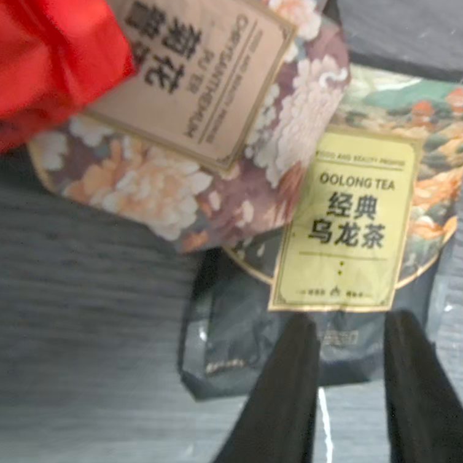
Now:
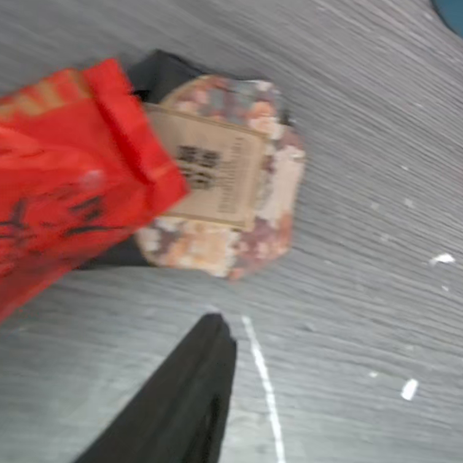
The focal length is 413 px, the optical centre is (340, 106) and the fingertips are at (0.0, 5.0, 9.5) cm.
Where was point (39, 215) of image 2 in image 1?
out of view
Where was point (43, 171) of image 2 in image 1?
out of view
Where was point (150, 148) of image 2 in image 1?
out of view
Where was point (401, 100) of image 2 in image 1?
out of view
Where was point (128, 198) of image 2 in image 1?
[1, 67]
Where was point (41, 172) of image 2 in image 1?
out of view
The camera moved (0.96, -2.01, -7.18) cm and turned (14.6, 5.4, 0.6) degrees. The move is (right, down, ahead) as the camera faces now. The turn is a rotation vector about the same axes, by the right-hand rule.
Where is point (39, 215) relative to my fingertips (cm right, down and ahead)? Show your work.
Same point in image 1: out of view, so can't triangulate
Depth ≈ 11.8 cm
Right of the camera ≈ -8.6 cm
Down from the camera ≈ 2.9 cm
From the fingertips = (right, down, depth) - fingertips = (-8.6, 2.9, 11.8) - (0.0, 5.0, 9.5) = (-8.6, -2.1, 2.3) cm
Would the fingertips close on that exact spot? no
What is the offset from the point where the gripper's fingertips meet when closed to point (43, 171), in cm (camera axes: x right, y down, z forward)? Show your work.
Same point in image 1: out of view, so can't triangulate
Depth ≈ 12.3 cm
Right of the camera = (x - centre x) × depth / focal length = (43 - 340) × 12.3 / 413 = -8.8 cm
Down from the camera = (y - centre y) × depth / focal length = (171 - 106) × 12.3 / 413 = 1.9 cm
From the fingertips = (right, down, depth) - fingertips = (-8.8, 1.9, 12.3) - (0.0, 5.0, 9.5) = (-8.8, -3.1, 2.8) cm
Would the fingertips close on that exact spot? no
